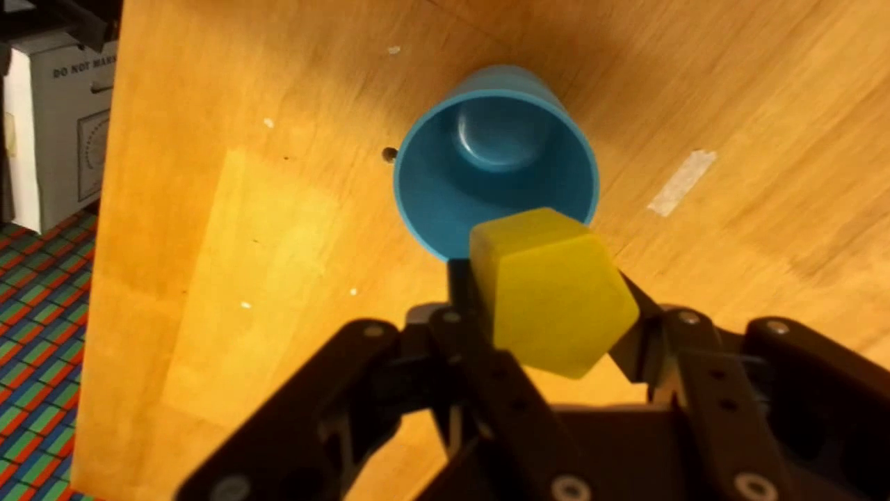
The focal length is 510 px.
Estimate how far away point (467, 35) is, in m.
0.252
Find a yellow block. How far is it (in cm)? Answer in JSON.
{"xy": [556, 296], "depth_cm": 13.0}
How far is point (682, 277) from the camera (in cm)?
30.8
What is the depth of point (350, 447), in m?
0.102
